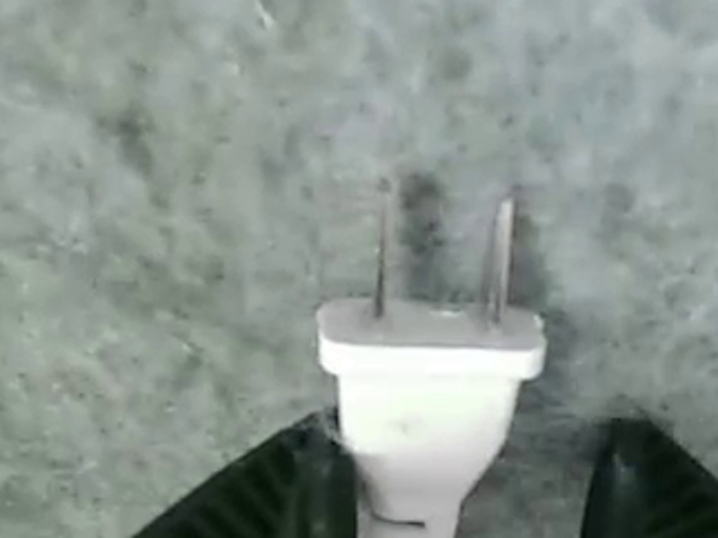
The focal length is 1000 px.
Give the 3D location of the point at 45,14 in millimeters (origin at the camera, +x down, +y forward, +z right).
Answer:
(-27, 109, -33)

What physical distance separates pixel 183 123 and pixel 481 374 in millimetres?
42

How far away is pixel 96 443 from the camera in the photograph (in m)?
0.136

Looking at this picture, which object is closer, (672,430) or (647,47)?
(647,47)

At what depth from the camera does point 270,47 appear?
105 millimetres

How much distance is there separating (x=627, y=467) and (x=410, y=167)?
0.041m

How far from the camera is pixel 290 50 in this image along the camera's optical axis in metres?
0.105

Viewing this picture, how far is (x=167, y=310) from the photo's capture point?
12.4cm

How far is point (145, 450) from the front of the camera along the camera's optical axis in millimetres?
135

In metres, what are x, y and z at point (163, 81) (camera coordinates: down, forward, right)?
(-0.020, 0.110, -0.021)

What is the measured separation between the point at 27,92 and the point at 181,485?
5.5 cm

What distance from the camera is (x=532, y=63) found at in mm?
101

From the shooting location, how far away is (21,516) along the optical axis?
144 millimetres

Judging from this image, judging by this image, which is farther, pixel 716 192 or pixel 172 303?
pixel 172 303

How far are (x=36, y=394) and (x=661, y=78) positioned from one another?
0.088 m

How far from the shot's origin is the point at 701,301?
109 mm

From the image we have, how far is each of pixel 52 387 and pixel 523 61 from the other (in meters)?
0.074

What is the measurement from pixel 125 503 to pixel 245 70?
0.065 metres

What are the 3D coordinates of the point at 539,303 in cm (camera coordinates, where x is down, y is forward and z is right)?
(0.4, 11.3, 2.1)

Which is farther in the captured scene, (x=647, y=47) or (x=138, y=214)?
(x=138, y=214)

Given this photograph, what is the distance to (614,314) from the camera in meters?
0.112
